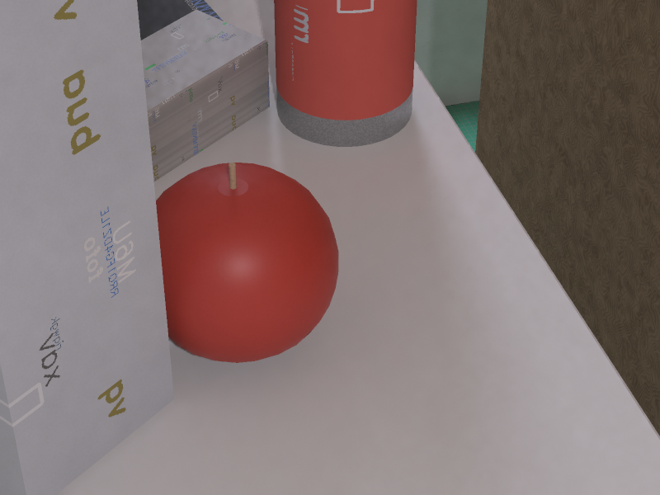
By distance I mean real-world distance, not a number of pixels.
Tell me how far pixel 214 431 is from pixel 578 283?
0.74 metres

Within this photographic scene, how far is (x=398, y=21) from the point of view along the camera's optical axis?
2.091 feet

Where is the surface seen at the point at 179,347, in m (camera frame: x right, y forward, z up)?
(-0.059, 0.562, -0.039)

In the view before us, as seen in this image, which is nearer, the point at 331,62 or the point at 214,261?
the point at 214,261

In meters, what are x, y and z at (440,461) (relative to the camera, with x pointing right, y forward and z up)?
(0.040, 0.516, -0.077)

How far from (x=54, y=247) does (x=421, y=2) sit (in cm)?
183.5

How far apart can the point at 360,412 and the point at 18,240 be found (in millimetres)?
160

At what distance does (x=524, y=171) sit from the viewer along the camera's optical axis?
1298 millimetres

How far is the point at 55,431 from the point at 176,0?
0.31 meters

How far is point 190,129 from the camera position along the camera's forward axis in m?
0.65

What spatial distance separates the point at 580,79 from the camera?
45.03 inches

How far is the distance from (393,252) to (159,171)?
11.6 cm

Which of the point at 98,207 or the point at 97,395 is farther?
the point at 97,395

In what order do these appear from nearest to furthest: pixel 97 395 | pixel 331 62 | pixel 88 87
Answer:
1. pixel 88 87
2. pixel 97 395
3. pixel 331 62

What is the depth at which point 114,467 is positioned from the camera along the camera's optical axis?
51.3cm

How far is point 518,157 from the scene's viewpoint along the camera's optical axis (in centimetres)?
130.6

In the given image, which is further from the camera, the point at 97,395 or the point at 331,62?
the point at 331,62

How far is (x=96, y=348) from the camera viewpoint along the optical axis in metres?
0.49

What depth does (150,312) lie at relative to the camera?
503mm

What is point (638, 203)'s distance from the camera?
42.63 inches

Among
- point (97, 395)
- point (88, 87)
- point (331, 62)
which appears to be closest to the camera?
point (88, 87)

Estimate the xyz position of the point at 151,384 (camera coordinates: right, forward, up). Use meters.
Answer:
(-0.065, 0.522, -0.050)

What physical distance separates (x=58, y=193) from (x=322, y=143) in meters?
0.25
